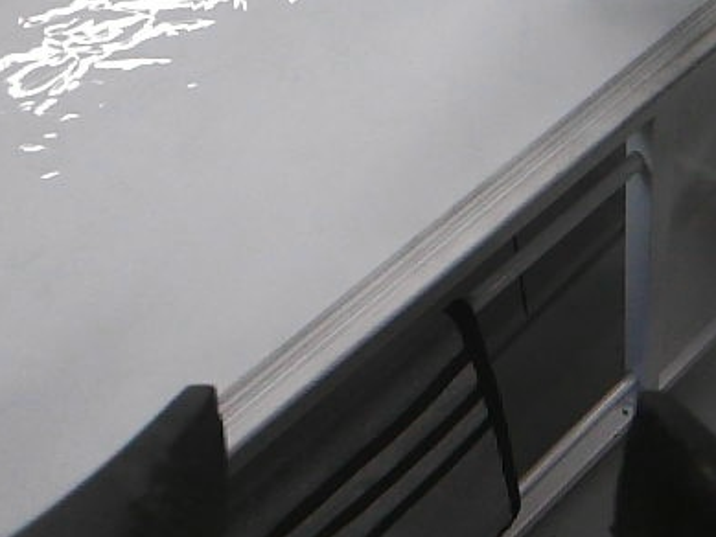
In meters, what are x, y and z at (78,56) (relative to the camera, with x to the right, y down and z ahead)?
(-0.089, -0.068, 0.293)

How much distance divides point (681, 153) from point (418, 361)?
205mm

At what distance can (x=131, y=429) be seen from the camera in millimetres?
318

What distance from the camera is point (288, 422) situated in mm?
354

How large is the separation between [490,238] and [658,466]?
0.264m

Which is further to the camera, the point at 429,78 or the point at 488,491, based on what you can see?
the point at 488,491

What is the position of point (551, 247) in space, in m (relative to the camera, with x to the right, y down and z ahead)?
(0.105, -0.011, 0.488)

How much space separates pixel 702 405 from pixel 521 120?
91.1 cm

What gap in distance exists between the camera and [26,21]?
0.937 ft

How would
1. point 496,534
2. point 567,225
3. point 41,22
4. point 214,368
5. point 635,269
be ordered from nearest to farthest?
point 41,22, point 214,368, point 567,225, point 635,269, point 496,534

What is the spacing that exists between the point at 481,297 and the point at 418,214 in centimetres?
13.2

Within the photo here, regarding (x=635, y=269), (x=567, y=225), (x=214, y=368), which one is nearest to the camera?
(x=214, y=368)

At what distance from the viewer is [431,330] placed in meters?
0.452

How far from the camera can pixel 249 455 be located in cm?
34.6

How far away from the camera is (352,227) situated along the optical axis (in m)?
0.338

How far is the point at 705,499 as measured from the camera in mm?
86

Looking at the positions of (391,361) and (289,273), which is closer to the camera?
(289,273)

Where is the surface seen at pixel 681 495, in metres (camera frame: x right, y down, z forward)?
(0.033, 0.023, 0.092)

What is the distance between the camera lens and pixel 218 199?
12.46 inches

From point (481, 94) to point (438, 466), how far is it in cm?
24.7

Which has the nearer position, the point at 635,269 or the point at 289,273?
the point at 289,273

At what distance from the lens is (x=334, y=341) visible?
0.339 m

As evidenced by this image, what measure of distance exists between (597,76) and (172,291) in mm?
193
